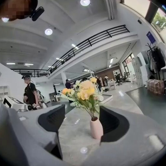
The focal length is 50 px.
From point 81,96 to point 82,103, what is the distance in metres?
0.04

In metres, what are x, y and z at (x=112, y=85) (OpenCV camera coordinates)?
(2.496, 0.185, 3.857)

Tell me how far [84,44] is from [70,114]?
3621 millimetres

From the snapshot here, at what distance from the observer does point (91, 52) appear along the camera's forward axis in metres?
2.42

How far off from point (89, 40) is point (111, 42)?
1419 millimetres

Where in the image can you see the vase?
(96, 128)

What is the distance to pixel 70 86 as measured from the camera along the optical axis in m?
2.99

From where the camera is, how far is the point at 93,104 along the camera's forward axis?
193mm

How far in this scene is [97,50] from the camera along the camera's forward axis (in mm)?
2273

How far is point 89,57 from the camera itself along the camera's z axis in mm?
2629

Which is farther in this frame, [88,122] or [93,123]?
[88,122]

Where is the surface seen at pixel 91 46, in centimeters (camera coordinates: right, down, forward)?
(52.9, -216.8, 247.5)

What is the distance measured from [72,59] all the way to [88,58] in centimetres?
101.0

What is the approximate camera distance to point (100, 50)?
219.9 centimetres

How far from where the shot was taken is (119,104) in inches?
15.34

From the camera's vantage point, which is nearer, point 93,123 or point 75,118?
point 93,123

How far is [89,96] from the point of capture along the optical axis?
0.654ft

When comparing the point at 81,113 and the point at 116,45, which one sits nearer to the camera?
the point at 81,113
